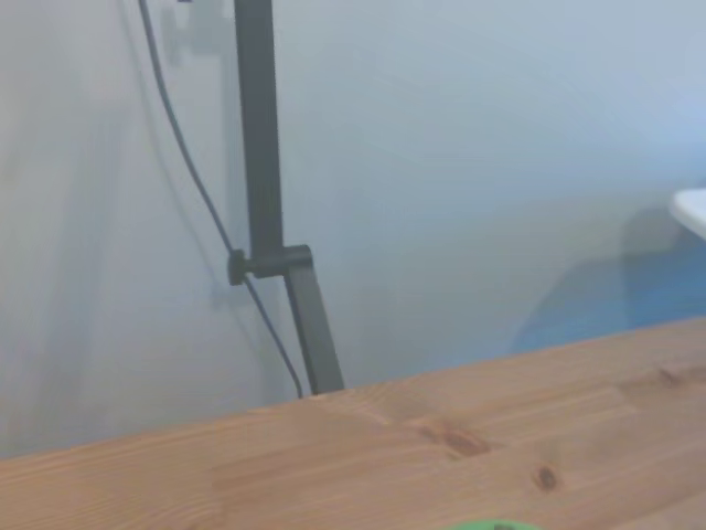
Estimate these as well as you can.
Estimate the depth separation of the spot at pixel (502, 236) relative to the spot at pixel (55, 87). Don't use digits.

twelve inches

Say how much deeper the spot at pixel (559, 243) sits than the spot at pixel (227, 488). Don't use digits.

nineteen inches

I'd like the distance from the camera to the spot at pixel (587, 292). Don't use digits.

thirty-nine inches

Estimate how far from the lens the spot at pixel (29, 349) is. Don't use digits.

twenty-six inches

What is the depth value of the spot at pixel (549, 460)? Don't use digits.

nineteen inches

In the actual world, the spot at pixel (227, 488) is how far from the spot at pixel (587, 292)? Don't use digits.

twenty-eight inches

